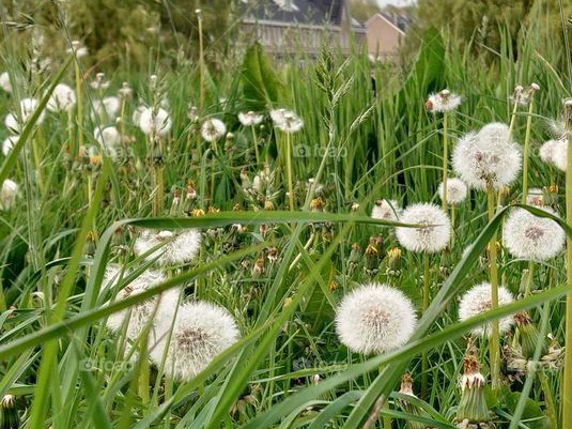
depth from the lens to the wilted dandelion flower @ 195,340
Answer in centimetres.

67.2 centimetres

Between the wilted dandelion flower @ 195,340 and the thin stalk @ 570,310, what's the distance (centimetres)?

20.3 centimetres

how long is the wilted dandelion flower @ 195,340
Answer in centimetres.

4.8 centimetres

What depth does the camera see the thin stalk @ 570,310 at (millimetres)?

693 millimetres

